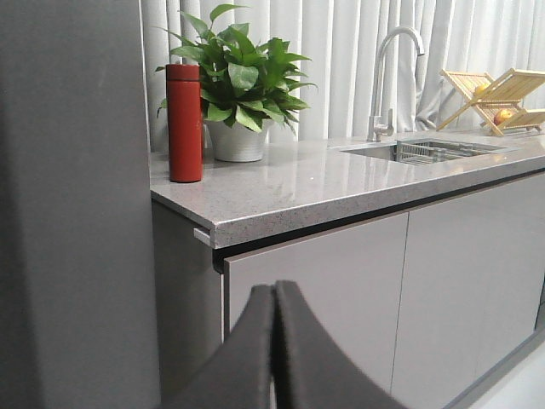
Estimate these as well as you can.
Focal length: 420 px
Q: In terms of width, is the red bottle smaller than 9 centimetres?
A: yes
Q: I need the plant at the wooden dish rack located at (504, 93). Do I move it left or right in the picture?
A: right
Q: depth relative to the camera, the wooden dish rack located at (504, 93) vs the plant: farther or closer?
A: farther
Q: The red bottle stays where it is. Does the wooden dish rack located at (504, 93) need to be moved left or right to reach it?
A: left
Q: which direction in depth does the wooden dish rack located at (504, 93) travel to get to the red bottle: farther from the camera or closer to it?
A: closer
